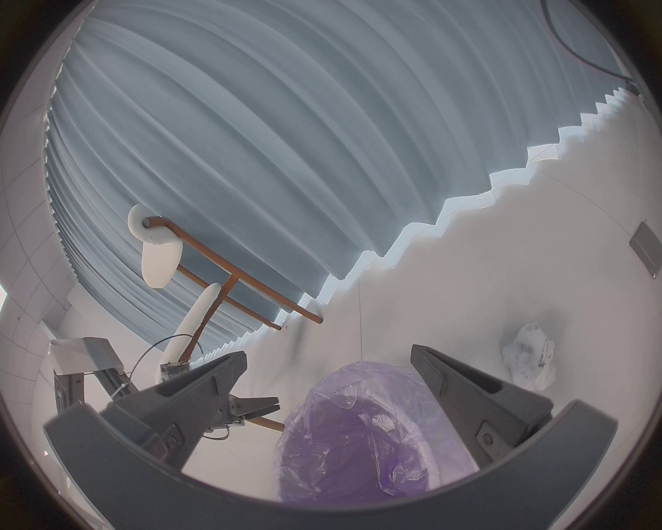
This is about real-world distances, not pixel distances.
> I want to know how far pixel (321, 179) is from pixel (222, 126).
Around 38.7cm.
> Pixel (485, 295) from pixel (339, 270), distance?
Around 50.8cm.
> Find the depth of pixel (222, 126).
Around 42.6cm.
